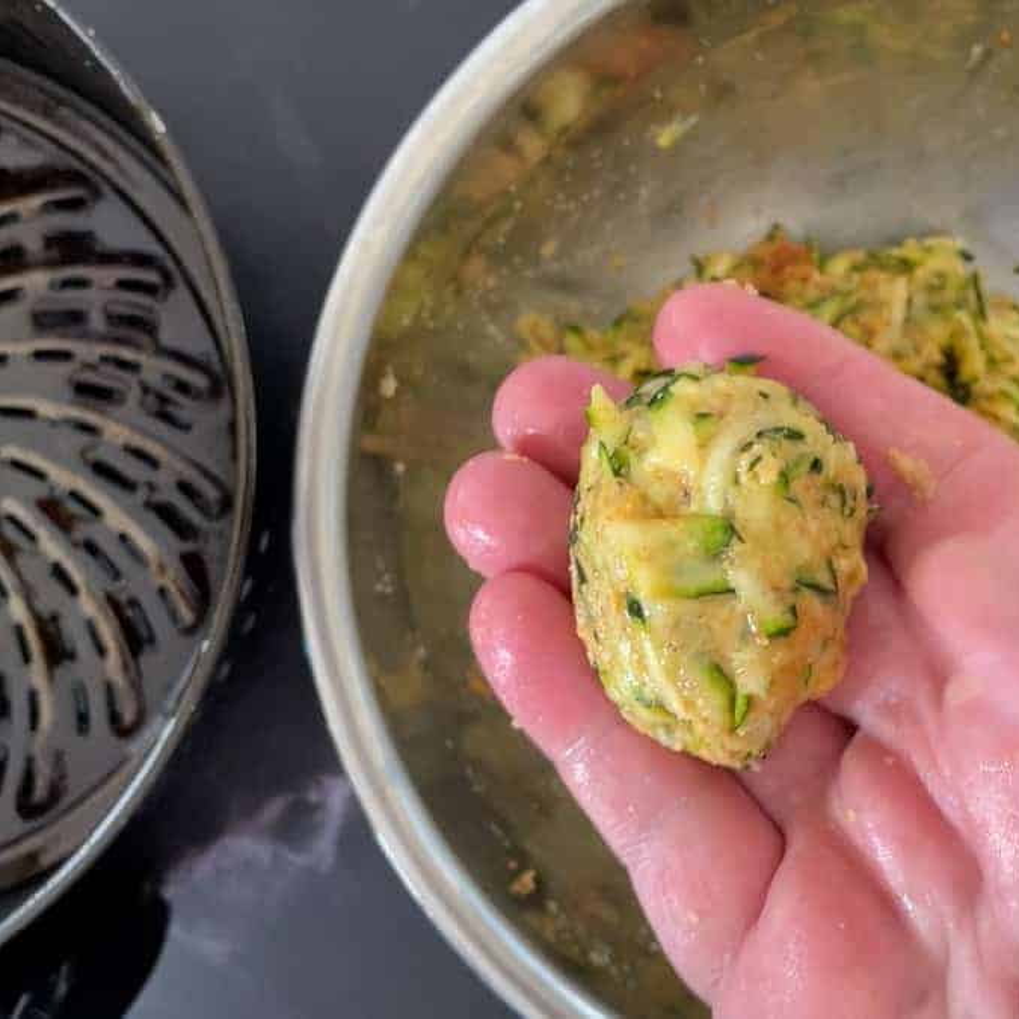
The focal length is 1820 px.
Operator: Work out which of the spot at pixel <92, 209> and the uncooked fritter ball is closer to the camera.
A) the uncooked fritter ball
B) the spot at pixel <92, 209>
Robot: A
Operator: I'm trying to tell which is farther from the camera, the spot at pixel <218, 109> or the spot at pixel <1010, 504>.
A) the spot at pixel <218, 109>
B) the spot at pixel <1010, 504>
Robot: A
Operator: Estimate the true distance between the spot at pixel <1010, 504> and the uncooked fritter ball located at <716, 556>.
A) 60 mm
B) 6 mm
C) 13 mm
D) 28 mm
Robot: A
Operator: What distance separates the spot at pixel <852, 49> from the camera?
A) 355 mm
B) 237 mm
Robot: A
